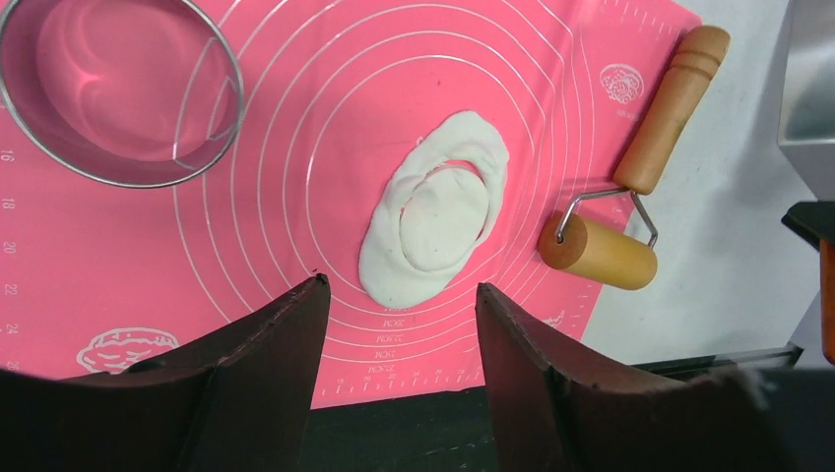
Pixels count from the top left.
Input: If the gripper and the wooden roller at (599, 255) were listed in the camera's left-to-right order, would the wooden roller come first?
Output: no
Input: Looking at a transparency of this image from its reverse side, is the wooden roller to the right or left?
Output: left
